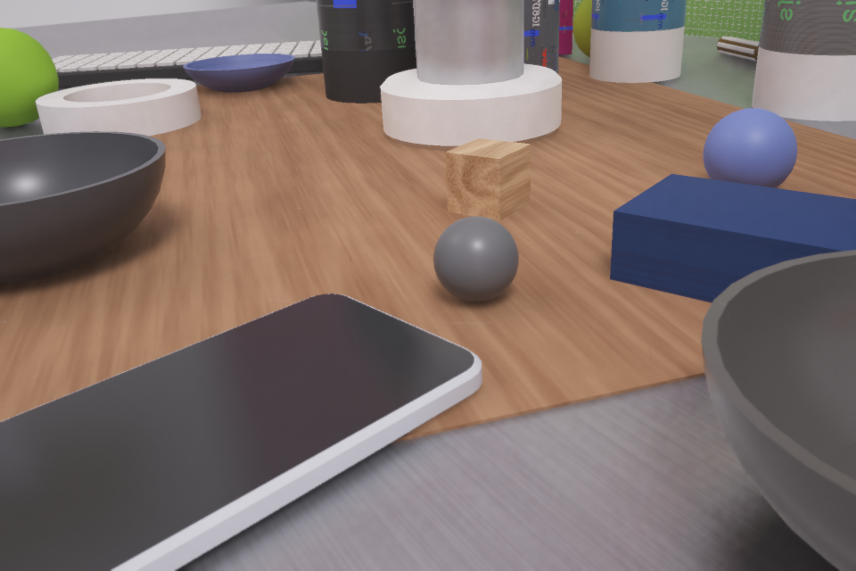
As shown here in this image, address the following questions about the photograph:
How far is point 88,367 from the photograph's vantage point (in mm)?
241

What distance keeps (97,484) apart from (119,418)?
27 mm

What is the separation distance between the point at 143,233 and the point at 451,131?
0.615ft

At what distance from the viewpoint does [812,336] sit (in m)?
0.19

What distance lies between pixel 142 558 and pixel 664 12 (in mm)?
585

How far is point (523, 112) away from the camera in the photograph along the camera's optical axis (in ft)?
1.49

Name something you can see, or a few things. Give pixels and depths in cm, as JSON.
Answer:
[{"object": "bowl", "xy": [240, 76], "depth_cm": 65.7}]

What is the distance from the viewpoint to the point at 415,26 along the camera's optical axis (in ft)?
1.56

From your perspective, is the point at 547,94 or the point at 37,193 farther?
the point at 547,94

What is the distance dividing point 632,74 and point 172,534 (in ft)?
1.86

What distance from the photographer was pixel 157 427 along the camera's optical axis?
194 mm

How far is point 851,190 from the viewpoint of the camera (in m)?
0.36

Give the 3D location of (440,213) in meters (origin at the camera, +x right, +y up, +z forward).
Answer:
(0.006, 0.033, 0.358)

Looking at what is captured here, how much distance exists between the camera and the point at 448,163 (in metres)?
0.35

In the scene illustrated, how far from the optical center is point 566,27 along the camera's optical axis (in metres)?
0.78

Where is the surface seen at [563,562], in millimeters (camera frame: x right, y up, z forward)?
(28, -57, 158)

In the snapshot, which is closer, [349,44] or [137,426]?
[137,426]

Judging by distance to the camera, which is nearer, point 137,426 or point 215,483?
point 215,483
